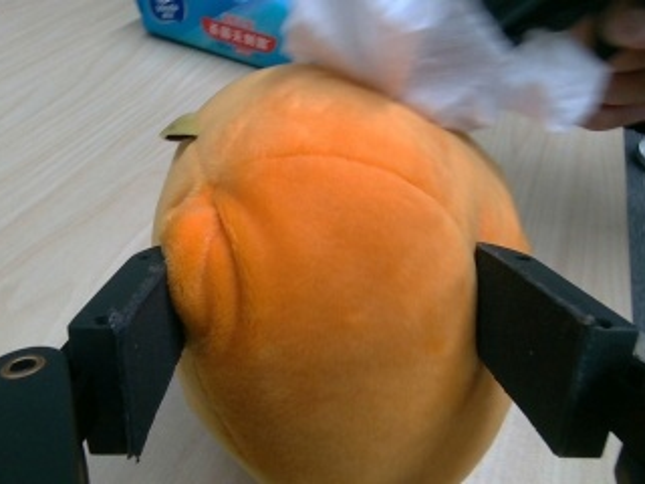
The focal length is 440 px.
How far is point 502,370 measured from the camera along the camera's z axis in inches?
3.42

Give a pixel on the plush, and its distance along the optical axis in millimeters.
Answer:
[335, 283], 79 millimeters

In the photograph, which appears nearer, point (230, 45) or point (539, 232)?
point (539, 232)

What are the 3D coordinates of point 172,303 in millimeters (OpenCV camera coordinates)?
(-29, 12, 84)

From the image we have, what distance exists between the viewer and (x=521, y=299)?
8.2 cm

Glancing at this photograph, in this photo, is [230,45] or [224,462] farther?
[230,45]

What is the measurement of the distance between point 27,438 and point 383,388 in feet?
0.19

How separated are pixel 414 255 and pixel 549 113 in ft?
0.23

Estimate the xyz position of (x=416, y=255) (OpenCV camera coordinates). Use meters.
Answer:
(0.017, 0.002, 0.082)

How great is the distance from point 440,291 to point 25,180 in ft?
0.78

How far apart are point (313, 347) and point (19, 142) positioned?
0.26 meters

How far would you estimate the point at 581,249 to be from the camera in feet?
0.79

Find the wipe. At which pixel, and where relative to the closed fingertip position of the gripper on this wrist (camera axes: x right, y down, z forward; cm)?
(436,55), offset (2.6, -5.2, -0.8)

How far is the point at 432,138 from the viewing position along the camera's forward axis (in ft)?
0.34

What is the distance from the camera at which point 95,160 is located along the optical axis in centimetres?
24.3

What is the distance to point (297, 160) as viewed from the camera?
0.08 m

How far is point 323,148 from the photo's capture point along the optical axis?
8.2cm

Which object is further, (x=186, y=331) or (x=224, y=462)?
(x=224, y=462)

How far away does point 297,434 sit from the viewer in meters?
0.08
